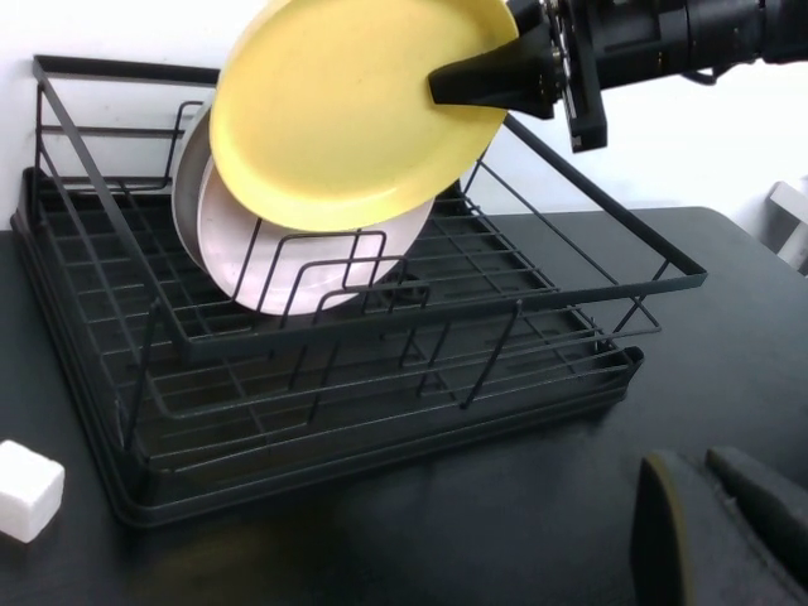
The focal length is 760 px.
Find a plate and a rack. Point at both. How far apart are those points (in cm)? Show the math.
Plate: at (332, 139), depth ≈ 46.4 cm
Rack: at (248, 434), depth ≈ 47.5 cm
Offset in the image plane ≈ 18.9 cm
Depth offset = 47.5 − 46.4 = 1.1 cm
Distance = √(offset in the image plane² + depth offset²) = √(18.9² + 1.1²) = 18.9 cm
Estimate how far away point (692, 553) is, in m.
0.083
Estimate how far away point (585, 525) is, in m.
0.516
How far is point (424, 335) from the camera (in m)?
0.624
